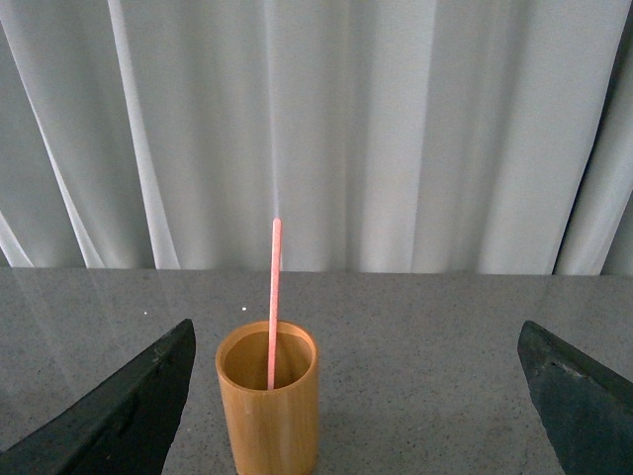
The holder at x=270, y=402 or the pink chopstick at x=274, y=297, farther from camera?
Answer: The pink chopstick.
checking depth order, the spot at x=390, y=35 or the spot at x=145, y=305 nearer the camera?
Answer: The spot at x=390, y=35.
Along the viewing direction, how far away is the spot at x=547, y=172?
Answer: 549 mm.
Measured from the camera, is the spot at x=566, y=311 farther than the spot at x=593, y=46?
Answer: Yep.
From the spot at x=567, y=95, how far is the holder at x=270, y=402?
Answer: 509 mm.
